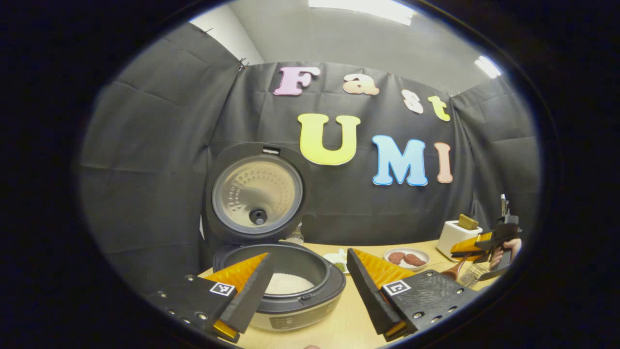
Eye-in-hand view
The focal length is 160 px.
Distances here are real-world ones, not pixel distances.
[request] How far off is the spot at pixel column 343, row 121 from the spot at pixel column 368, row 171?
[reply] approx 365 mm
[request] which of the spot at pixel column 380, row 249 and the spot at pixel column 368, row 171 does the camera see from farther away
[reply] the spot at pixel column 368, row 171
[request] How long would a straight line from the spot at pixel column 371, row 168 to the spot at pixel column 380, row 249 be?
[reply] Around 514 mm, point to point.
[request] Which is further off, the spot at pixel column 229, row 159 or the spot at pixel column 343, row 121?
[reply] the spot at pixel column 343, row 121
